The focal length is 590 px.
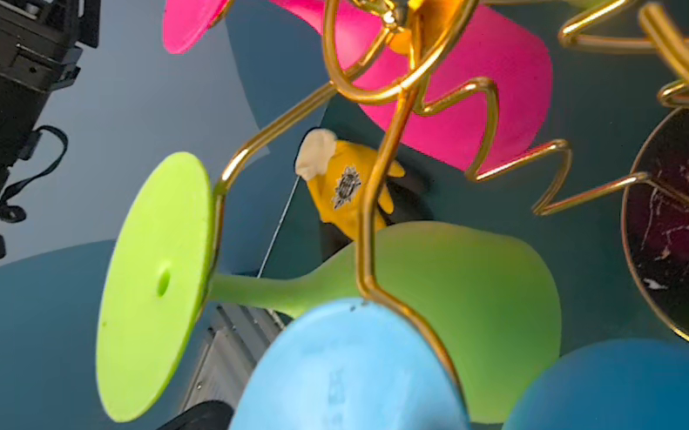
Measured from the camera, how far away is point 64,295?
0.780m

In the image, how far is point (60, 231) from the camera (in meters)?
0.751

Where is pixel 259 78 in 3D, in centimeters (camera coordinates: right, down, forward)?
(-10.0, -16.7, 77.8)

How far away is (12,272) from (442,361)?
29.39 inches

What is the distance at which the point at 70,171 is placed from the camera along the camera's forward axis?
729 millimetres

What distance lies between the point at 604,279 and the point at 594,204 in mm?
52

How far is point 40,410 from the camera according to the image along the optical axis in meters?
0.821

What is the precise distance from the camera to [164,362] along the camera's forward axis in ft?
0.597

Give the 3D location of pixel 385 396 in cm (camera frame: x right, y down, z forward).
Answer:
(0.8, 2.8, 10.4)

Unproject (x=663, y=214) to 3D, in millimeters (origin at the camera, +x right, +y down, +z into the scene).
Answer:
(208, 1, 350)

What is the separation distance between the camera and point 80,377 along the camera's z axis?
828 millimetres

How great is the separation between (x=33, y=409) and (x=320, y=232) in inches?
16.11

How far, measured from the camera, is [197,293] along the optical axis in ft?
0.581

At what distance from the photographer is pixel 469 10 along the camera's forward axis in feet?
0.439

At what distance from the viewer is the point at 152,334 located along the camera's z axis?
0.630 feet
